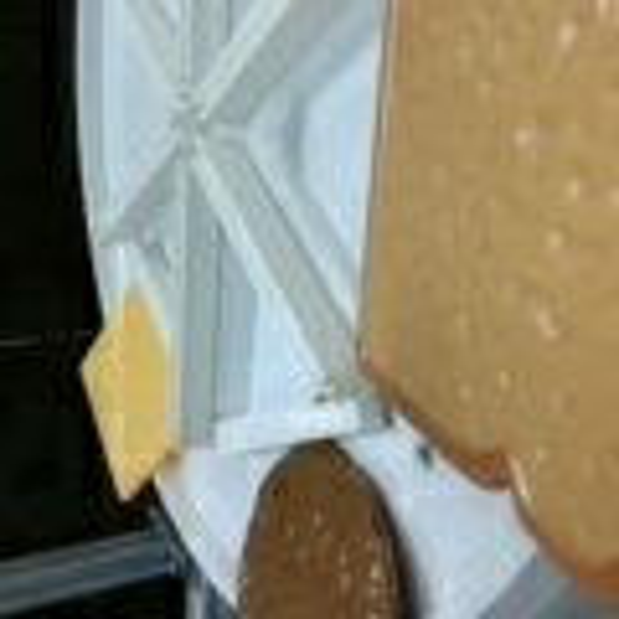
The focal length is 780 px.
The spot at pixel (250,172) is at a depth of 18.3 cm.
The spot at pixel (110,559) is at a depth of 53.2 cm.
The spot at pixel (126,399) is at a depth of 28.2 cm.
